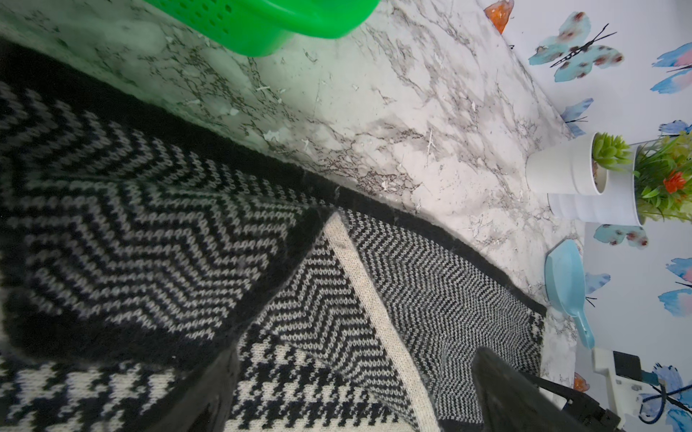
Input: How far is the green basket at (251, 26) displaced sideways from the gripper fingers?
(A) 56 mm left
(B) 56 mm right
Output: (A) 56 mm left
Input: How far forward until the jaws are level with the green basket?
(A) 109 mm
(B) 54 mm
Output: (A) 109 mm
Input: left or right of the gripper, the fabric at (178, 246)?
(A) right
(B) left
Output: (B) left
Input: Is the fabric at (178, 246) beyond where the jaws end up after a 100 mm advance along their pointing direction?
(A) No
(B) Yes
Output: (A) No
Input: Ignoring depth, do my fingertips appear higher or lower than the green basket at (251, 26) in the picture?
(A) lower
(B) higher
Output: (A) lower
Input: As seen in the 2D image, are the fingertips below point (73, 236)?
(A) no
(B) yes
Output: (B) yes
